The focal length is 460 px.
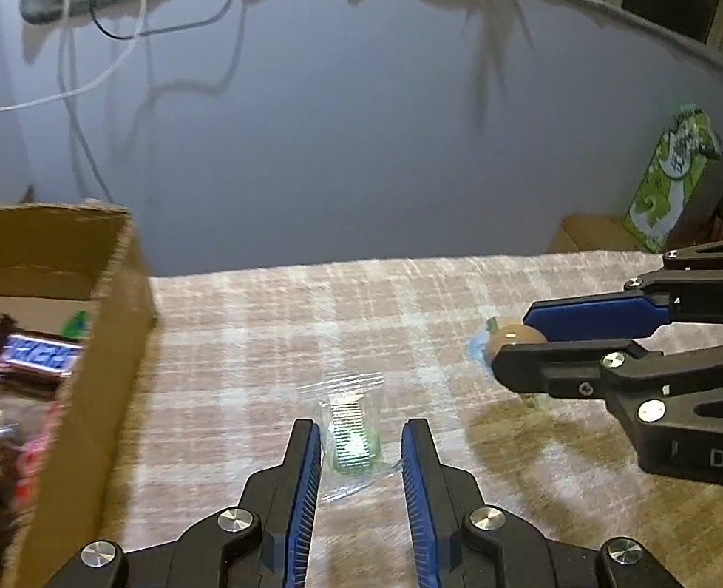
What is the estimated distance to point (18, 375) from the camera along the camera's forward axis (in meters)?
0.166

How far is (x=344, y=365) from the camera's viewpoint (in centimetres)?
22.7

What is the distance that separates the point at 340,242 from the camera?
2.574 feet

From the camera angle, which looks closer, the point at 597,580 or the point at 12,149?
the point at 597,580

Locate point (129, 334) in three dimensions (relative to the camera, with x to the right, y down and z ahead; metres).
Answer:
(-0.106, 0.018, 0.188)

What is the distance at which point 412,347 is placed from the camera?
0.242 meters

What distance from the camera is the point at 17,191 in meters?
0.509

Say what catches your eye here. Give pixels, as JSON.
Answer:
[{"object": "green sweet", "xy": [348, 443]}]

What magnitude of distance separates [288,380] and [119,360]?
82mm

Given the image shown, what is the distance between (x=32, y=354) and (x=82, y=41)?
50.3cm

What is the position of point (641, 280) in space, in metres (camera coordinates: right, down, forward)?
(0.107, -0.006, 0.151)

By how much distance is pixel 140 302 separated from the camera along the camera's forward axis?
0.670ft

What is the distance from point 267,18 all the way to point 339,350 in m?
0.488

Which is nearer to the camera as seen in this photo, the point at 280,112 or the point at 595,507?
the point at 595,507

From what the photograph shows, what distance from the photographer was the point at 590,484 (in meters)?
0.190

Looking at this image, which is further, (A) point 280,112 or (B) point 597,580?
(A) point 280,112

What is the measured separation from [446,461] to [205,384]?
120 millimetres

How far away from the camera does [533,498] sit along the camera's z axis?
183 millimetres
